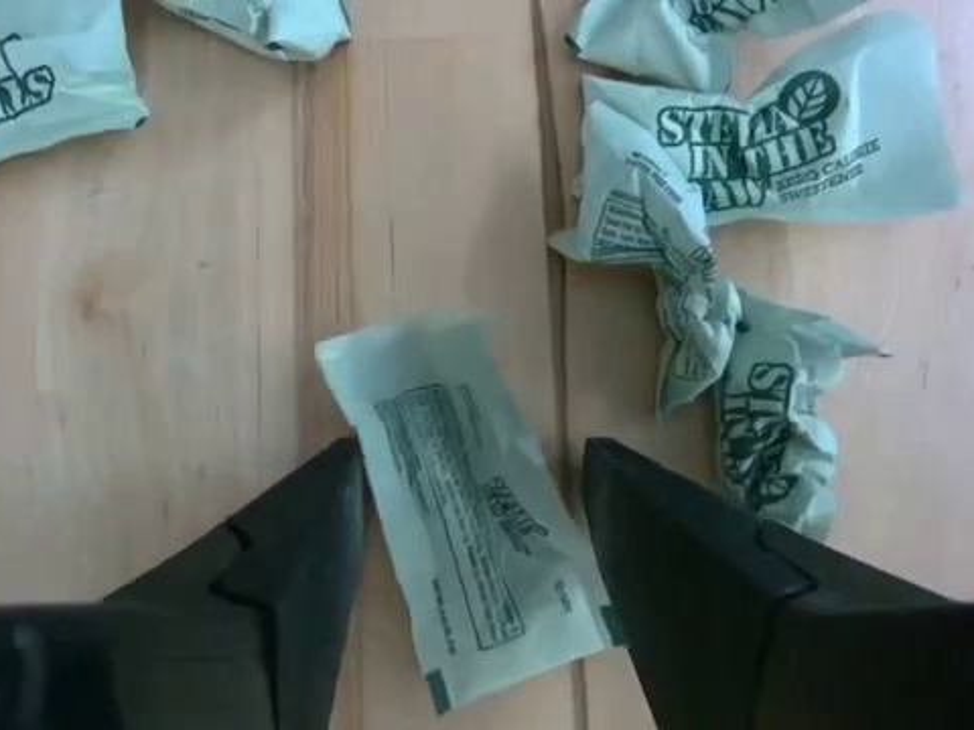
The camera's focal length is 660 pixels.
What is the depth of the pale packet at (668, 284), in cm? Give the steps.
Real size ≈ 3.9 cm
Edges: (585, 156), (724, 369)
Size in pixels = √((724 - 585)² + (369 - 156)²) = 254 px
Distance = focal length · real size / size in pixels = 660 · 3.9 / 254 = 10.1 cm
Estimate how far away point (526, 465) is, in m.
0.108
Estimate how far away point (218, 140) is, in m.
0.114
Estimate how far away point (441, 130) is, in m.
0.115
